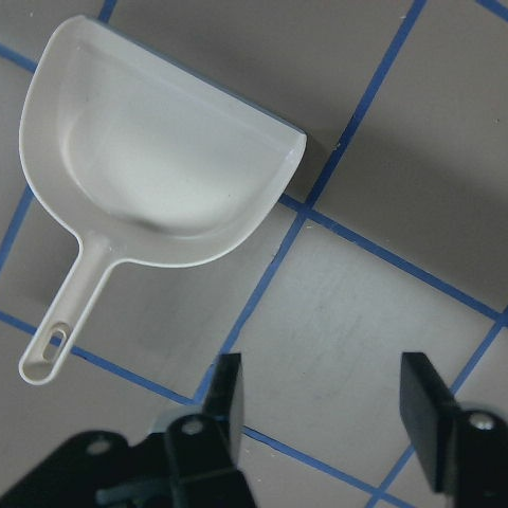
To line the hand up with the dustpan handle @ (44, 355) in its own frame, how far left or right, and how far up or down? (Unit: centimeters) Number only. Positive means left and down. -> (24.6, 11.8)
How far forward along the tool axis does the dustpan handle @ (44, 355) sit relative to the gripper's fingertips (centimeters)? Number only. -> 28.1
